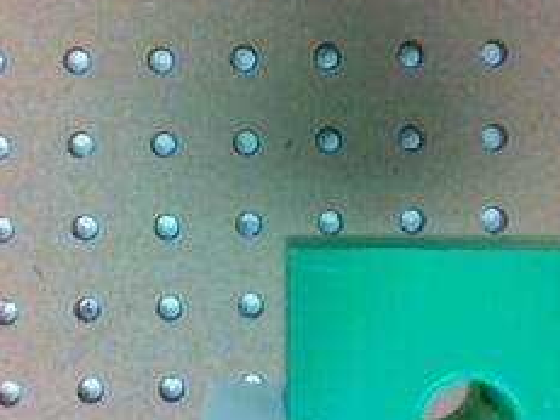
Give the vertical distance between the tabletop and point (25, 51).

0 centimetres.

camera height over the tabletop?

22 centimetres.

